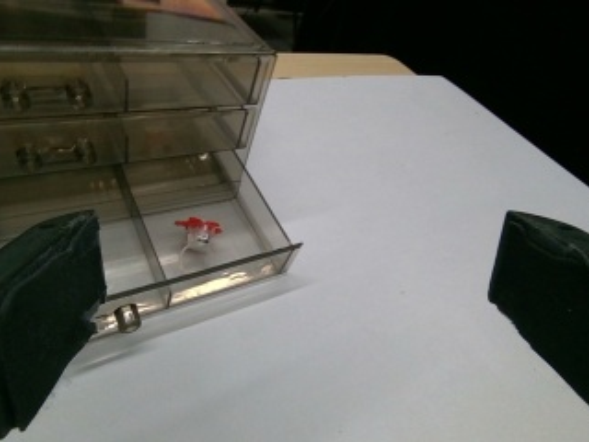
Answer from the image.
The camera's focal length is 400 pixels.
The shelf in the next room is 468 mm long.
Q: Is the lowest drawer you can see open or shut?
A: Open
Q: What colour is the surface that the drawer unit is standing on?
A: White
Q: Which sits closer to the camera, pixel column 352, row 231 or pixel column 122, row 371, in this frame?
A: Pixel column 122, row 371.
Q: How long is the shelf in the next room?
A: 468 mm
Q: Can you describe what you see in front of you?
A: A clear plastic drawer unit stands on a white tabletop, with a small red and white object in its lowest visible drawer and two dark gripper fingers at the sides of the view.
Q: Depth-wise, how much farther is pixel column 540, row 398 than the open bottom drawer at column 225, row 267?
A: 0.046 meters.
